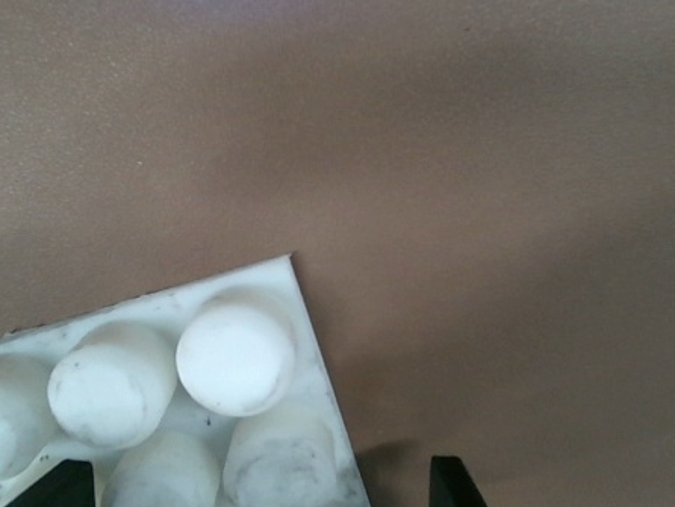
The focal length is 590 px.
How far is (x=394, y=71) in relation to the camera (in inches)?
5.45

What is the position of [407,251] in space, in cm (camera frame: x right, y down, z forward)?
(1.8, 0.0, 14.9)

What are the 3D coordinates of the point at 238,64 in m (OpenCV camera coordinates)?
(-0.023, -0.044, 0.136)

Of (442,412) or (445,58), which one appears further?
(442,412)

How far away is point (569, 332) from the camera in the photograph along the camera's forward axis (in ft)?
0.51

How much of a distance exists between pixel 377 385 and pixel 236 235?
5.5 cm

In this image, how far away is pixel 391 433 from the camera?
16.1 centimetres

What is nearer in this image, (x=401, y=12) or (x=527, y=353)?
(x=401, y=12)

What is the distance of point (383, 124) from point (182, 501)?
0.344ft

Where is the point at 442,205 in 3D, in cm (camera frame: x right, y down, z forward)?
(2.6, -1.2, 14.6)

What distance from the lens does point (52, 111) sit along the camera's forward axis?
5.38 inches

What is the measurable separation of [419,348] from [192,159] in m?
0.08

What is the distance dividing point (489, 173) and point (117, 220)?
9.3 cm

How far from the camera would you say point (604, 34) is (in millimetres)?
139

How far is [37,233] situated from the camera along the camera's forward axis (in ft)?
0.47

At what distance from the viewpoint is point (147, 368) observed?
0.14m

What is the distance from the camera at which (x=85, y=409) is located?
131mm

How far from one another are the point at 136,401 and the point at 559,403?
110mm

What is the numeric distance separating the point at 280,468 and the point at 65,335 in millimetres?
65

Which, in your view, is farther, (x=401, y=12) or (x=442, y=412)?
(x=442, y=412)

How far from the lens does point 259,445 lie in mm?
139
